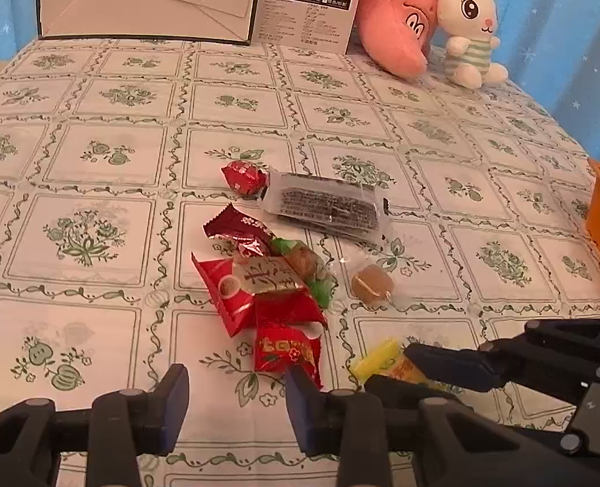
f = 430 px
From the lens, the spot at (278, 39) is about 52.5 cm away.
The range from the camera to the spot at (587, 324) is 16.6 cm.
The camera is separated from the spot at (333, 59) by 52.8 cm.
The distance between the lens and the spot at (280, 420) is 19.0 cm.
